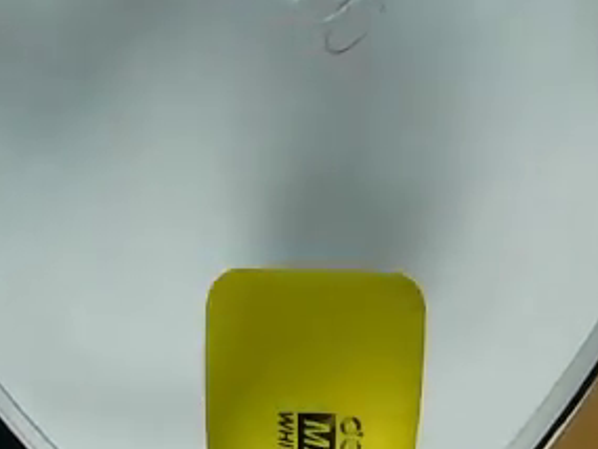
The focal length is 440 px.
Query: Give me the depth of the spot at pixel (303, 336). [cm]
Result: The spot at pixel (303, 336) sits about 8.8 centimetres away.
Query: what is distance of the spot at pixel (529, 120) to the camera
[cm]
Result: It's about 25.9 centimetres away.
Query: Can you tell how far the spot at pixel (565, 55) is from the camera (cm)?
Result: Close to 27.1 centimetres.
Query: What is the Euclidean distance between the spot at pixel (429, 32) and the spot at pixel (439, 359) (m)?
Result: Around 0.209 metres, point to point.
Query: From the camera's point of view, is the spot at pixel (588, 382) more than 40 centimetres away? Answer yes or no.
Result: no
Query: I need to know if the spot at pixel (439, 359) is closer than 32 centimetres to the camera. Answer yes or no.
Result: yes
